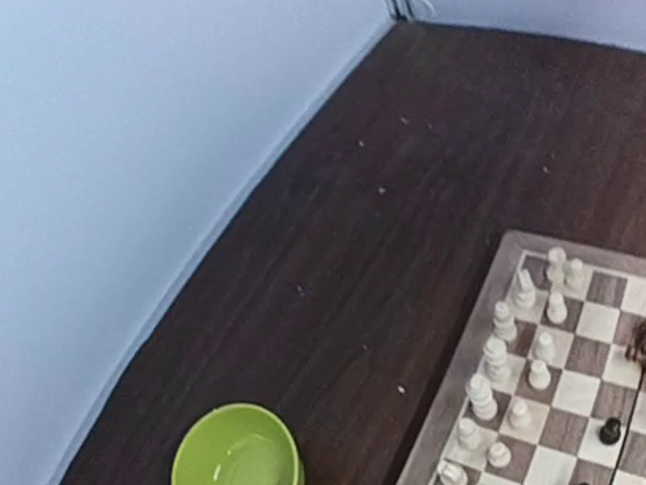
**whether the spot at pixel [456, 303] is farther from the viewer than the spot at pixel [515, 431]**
Yes

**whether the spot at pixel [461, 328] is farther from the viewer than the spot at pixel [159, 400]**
No

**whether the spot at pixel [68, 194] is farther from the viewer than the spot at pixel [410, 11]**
No

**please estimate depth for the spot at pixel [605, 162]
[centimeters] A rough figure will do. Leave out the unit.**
48

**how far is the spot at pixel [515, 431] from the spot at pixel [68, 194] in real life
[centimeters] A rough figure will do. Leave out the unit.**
45

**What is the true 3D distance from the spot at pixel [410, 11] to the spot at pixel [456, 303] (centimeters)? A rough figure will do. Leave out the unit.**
57

